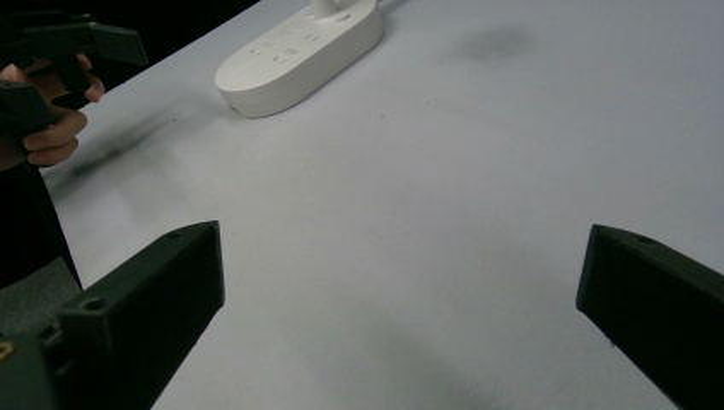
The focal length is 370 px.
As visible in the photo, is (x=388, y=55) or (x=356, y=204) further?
(x=388, y=55)

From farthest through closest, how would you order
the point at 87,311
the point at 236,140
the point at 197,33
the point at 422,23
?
the point at 197,33 > the point at 422,23 > the point at 236,140 > the point at 87,311

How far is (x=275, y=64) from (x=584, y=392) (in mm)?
313

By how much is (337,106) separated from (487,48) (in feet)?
0.425

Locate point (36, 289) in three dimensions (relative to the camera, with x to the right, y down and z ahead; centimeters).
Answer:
(-103.1, 27.0, 117.0)

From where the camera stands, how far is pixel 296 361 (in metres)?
0.174

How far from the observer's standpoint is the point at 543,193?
0.193m

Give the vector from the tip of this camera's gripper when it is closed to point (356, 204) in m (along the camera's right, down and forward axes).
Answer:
(-0.012, -0.007, 0.116)

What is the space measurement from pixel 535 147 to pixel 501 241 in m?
0.068

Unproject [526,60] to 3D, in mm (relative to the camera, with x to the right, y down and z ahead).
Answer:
(122, -106, 272)

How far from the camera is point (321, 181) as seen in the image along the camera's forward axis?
0.826 feet

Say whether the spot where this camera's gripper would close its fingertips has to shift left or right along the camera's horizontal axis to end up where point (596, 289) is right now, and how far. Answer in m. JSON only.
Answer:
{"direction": "right", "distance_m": 0.044}

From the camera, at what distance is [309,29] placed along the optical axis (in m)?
0.351

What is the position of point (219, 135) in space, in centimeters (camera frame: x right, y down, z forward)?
(-12.8, -6.2, 33.4)

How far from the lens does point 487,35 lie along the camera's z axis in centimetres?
31.1

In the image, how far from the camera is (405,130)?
260 mm

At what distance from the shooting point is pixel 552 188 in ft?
0.634

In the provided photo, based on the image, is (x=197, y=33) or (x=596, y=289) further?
(x=197, y=33)

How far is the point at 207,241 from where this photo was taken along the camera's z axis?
88 mm

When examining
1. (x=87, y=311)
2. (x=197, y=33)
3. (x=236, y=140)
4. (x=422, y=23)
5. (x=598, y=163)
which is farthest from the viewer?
(x=197, y=33)

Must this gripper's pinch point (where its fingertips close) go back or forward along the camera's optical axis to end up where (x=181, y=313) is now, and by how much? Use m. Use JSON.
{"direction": "back", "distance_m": 0.037}

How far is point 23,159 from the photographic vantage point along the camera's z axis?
31.8 centimetres

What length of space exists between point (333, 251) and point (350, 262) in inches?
0.53

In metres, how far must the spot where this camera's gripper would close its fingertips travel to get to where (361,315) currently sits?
0.082

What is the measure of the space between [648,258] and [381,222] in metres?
0.148

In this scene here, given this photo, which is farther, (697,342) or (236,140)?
(236,140)

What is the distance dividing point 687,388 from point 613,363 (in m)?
0.082
